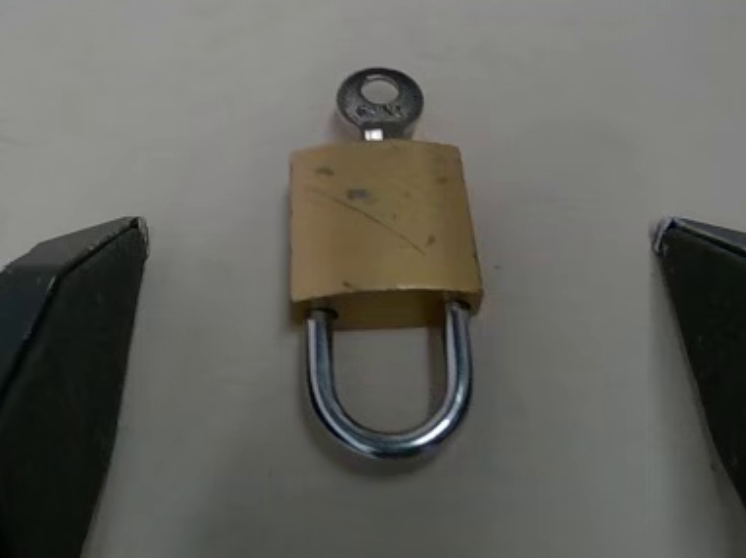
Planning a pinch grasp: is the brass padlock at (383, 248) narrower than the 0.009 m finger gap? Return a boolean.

false

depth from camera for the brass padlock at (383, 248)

0.090 m, roughly.

